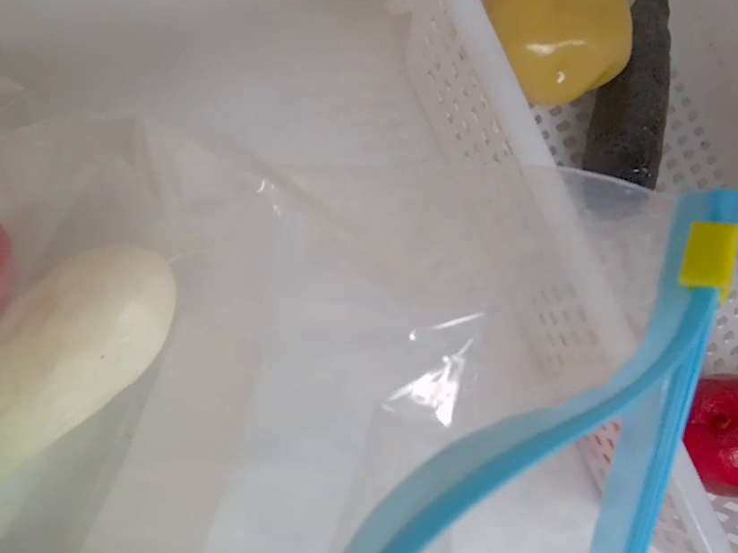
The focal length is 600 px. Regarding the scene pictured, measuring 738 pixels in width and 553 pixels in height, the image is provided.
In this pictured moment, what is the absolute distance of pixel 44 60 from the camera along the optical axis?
0.937 feet

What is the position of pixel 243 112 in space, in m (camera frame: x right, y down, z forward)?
(-0.065, -0.077, 0.313)

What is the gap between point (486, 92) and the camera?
0.240 m

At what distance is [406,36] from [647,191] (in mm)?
154

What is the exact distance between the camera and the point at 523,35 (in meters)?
0.314

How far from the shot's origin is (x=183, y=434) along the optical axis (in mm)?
269

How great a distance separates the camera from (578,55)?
32.5 cm

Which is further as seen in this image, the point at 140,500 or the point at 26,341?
the point at 140,500

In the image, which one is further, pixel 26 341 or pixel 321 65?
pixel 321 65

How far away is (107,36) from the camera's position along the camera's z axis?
0.298m

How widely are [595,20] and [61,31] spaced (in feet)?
0.863

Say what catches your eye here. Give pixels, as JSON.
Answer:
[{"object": "clear bag", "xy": [235, 295]}]

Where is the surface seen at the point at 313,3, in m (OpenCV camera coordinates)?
(-0.031, -0.136, 0.341)

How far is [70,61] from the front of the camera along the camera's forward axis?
0.289 metres

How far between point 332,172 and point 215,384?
0.392ft

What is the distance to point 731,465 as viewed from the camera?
1.001 ft

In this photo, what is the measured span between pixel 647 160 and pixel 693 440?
0.456 ft

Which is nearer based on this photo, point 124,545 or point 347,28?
point 124,545
